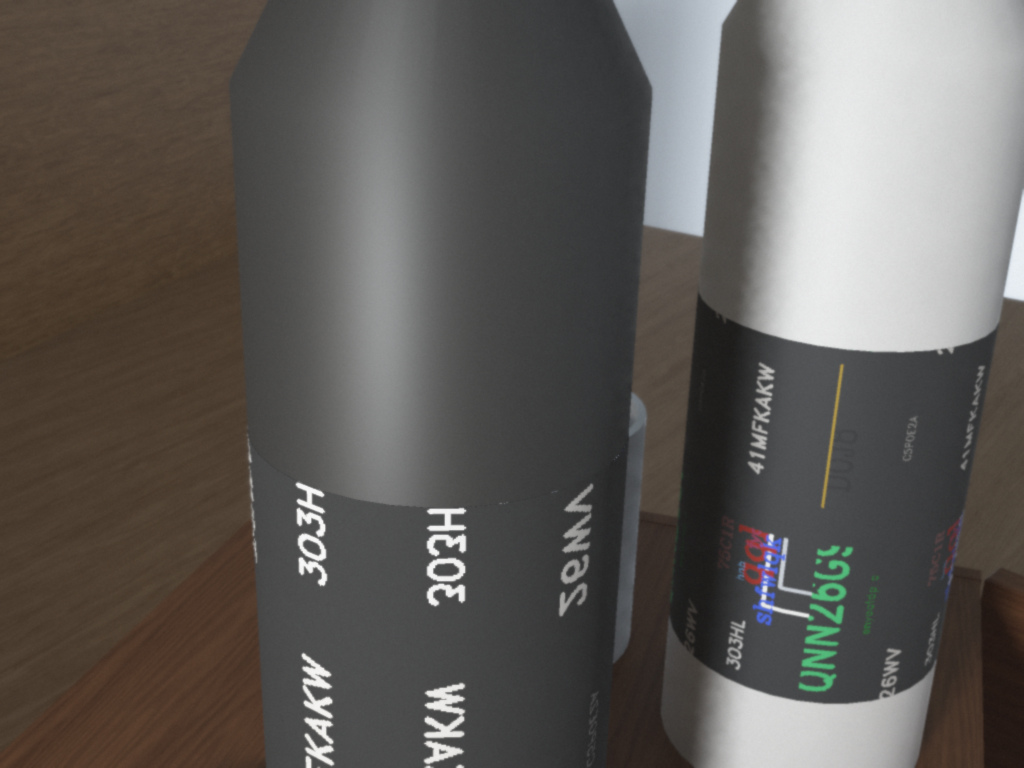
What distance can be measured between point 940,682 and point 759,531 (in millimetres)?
141

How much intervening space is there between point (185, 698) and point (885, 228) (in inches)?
11.15

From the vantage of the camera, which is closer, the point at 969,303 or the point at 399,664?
the point at 399,664

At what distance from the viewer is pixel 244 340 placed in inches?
11.10

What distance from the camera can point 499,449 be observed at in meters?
0.261

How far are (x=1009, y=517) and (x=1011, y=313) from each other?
61.61 inches

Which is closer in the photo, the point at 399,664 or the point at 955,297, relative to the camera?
the point at 399,664

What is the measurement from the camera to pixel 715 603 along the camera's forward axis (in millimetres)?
403

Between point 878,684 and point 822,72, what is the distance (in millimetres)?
186

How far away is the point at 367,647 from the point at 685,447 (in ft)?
0.533

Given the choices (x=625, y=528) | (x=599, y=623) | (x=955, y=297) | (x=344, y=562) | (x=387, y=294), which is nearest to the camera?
(x=387, y=294)

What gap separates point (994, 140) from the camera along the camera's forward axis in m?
0.336

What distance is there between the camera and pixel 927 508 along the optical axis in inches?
14.82

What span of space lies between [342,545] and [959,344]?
185mm

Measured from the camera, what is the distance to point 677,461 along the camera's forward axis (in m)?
3.337

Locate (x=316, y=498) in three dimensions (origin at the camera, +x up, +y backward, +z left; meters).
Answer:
(-0.024, -0.271, 0.041)

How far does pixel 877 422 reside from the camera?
0.360 m

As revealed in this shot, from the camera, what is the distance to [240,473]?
320.5cm

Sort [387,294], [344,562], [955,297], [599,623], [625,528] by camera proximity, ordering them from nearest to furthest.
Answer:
[387,294]
[344,562]
[599,623]
[955,297]
[625,528]

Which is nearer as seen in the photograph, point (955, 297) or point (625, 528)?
point (955, 297)

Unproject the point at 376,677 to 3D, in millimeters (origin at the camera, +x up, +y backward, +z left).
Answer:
(-63, -281, 29)

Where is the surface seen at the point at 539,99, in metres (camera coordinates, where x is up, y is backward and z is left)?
(0.052, -0.238, -0.005)

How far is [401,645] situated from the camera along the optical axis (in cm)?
27.7
